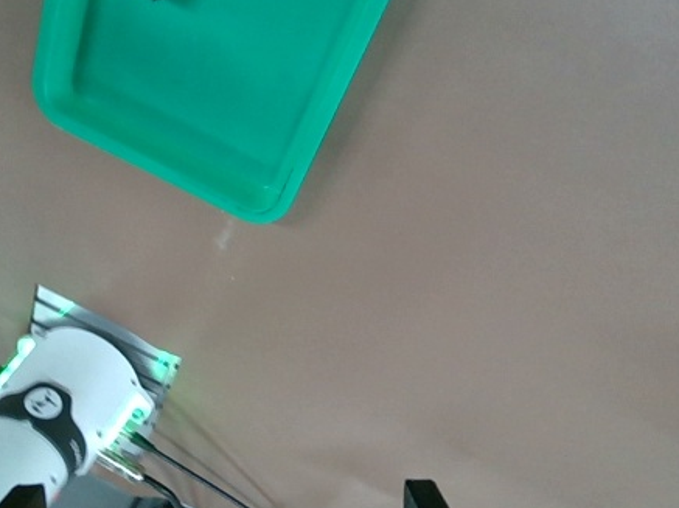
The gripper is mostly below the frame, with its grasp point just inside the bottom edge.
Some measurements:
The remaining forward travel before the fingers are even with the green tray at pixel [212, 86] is 391 millimeters.
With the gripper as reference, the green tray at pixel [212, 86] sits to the left.
